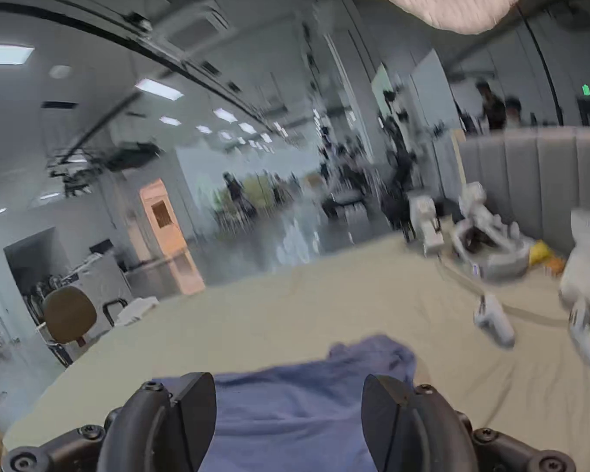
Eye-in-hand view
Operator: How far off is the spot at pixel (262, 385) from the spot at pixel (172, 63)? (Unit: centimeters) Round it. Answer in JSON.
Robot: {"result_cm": 513}
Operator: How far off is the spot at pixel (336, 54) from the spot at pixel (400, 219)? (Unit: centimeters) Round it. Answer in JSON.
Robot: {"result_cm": 499}
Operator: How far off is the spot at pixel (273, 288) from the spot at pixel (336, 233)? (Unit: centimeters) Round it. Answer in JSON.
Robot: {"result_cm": 259}
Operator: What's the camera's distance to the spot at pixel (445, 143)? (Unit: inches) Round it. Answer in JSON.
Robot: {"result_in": 103}
